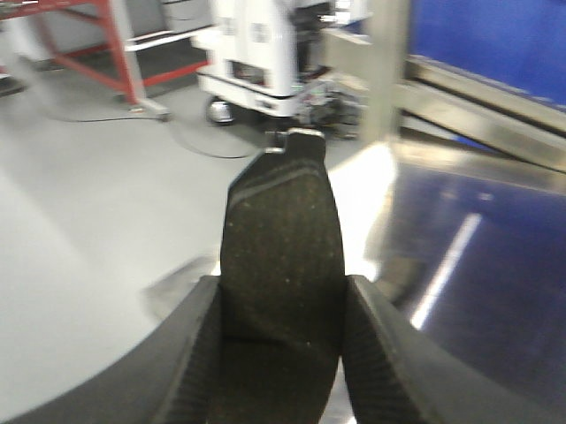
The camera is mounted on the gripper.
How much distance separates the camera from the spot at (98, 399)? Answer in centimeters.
6.3
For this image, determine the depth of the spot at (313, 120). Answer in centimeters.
238.6
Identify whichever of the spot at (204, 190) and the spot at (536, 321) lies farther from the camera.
spot at (204, 190)
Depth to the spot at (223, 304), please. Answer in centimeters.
11.0
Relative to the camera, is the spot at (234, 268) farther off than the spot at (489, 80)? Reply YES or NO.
NO
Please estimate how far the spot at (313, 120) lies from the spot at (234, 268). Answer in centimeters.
232.2
